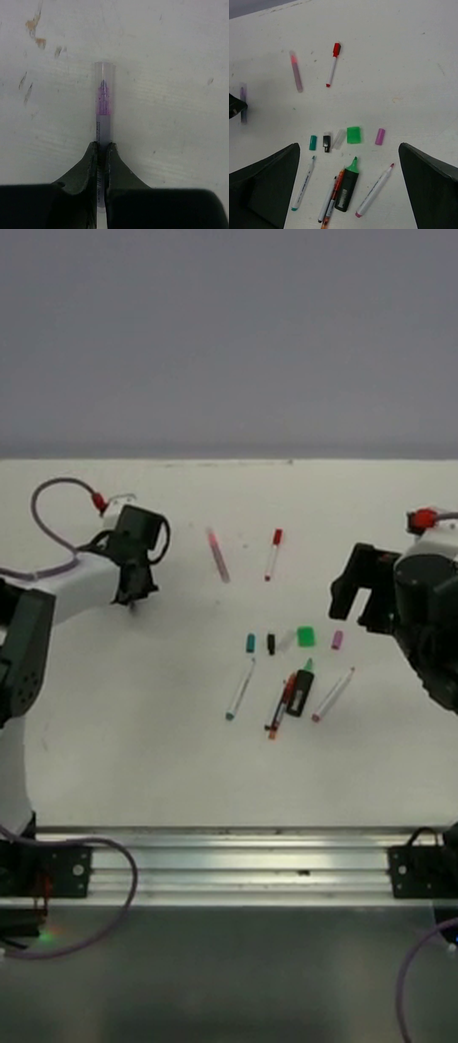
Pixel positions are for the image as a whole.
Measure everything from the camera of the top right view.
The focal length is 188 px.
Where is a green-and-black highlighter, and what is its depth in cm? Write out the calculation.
Position in the image: (347, 186)
Edges: (340, 210), (356, 157)
Apparent span = sqrt((356 - 340)^2 + (210 - 157)^2) = 55 px
Actual span ≈ 9.9 cm
Distance from the camera = focal length * actual span / apparent span = 188 * 9.9 / 55 = 33.8 cm
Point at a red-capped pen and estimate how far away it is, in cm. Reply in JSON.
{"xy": [333, 64], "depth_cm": 42.3}
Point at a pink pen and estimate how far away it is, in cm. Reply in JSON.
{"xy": [295, 71], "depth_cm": 44.9}
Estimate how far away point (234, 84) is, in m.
0.506
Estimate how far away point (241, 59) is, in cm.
52.3
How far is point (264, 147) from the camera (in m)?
0.426
